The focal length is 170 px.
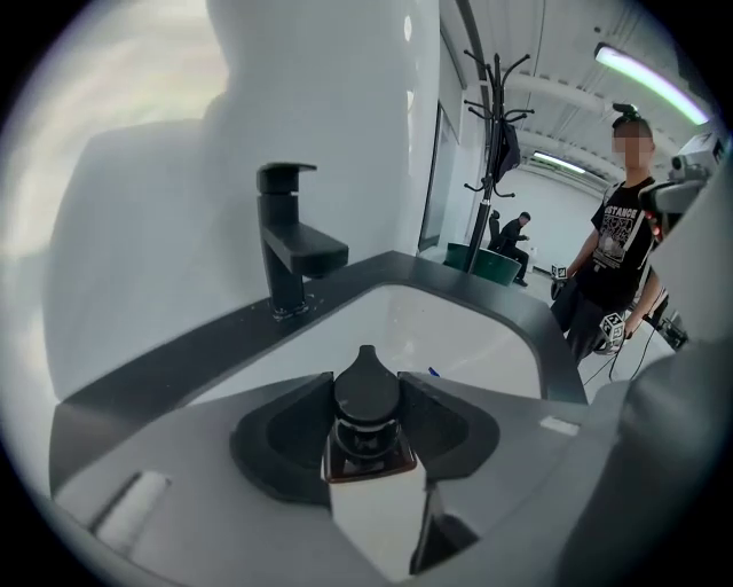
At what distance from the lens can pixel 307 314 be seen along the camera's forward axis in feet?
0.760

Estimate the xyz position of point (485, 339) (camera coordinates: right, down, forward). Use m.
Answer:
(0.203, 0.083, 0.257)

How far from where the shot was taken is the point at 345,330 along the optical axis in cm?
25.7

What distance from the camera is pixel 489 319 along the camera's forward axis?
27.0 centimetres

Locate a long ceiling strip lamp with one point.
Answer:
(655, 79)

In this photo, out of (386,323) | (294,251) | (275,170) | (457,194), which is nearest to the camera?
(294,251)

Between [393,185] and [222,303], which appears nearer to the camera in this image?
[222,303]

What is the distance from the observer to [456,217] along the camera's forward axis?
199.3 centimetres

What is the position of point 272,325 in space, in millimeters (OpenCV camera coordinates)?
(-121, 43, 204)

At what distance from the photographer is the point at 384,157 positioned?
1.193ft

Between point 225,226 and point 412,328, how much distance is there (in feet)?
1.124

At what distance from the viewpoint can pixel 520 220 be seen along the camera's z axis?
2.438 meters

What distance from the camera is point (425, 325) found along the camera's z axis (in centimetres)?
31.5

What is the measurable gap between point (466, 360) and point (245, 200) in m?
0.412

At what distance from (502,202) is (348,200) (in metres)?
4.513

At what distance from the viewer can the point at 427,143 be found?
0.522 meters

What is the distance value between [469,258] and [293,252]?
85.5cm

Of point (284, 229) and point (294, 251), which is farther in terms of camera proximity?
point (284, 229)
